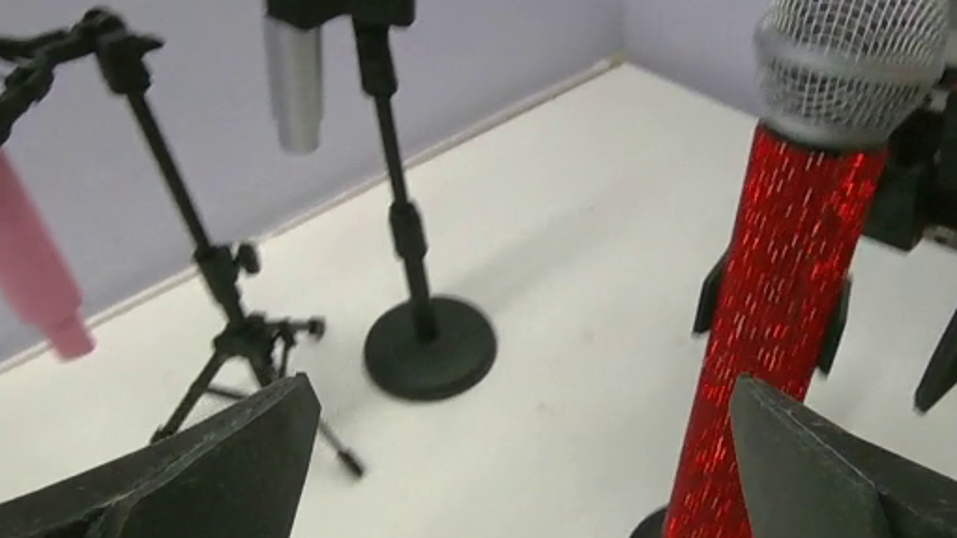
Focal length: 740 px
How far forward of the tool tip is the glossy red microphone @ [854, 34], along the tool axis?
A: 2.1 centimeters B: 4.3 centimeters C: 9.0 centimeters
C
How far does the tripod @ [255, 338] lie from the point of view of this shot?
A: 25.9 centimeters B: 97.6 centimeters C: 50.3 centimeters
C
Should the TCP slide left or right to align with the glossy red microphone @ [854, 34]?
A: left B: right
B
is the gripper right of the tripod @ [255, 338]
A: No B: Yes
B
